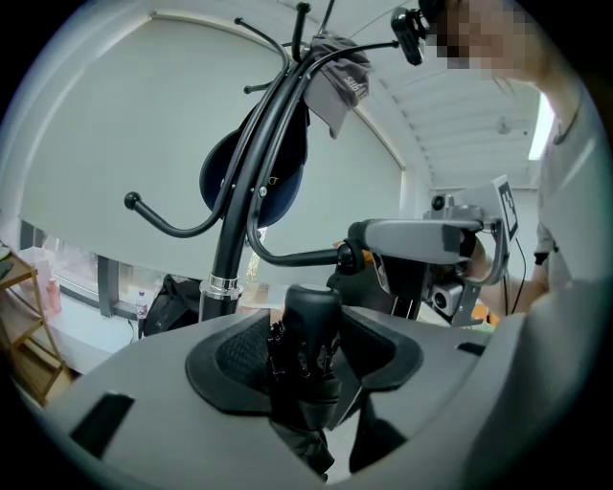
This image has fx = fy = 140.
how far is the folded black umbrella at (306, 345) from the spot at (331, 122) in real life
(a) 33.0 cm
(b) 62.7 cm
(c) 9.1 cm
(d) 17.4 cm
a
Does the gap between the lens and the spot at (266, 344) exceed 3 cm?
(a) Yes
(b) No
a
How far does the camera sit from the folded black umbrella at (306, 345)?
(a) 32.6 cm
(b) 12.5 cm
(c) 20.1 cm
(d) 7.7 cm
d
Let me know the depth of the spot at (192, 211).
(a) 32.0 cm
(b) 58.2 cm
b
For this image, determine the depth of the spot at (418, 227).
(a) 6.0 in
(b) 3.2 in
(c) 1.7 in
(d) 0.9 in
b
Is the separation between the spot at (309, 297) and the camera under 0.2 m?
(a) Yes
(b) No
a
